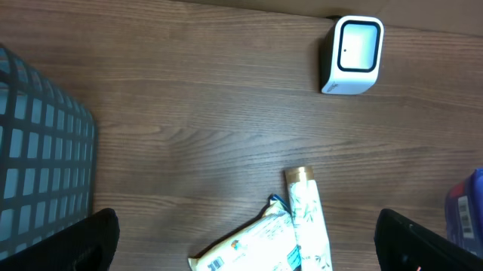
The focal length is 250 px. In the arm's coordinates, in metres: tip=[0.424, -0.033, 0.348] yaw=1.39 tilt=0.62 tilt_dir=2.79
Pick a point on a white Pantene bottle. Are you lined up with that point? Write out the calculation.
White Pantene bottle: pixel (306, 206)
Going straight down, the gripper lands at: (217, 183)
Error right in the image ≈ 0.144 m
Error up in the image ≈ -0.034 m
Image right, in the arm's axes = (cos(yaw), sin(yaw)) = (cos(1.39), sin(1.39)) = (0.180, 0.984)
Image up, in the arm's axes = (-sin(yaw), cos(yaw)) = (-0.984, 0.180)
Move = error right · image right + error up · image up = 0.144 · (0.180, 0.984) + (-0.034) · (-0.984, 0.180) = (0.059, 0.136) m
Goal = tip + move = (0.424, -0.033) + (0.059, 0.136) = (0.483, 0.103) m
Length of the move = √(0.059² + 0.136²) = 0.148 m
Lined up (within 0.02 m)? 0.148 ≥ 0.02, so no
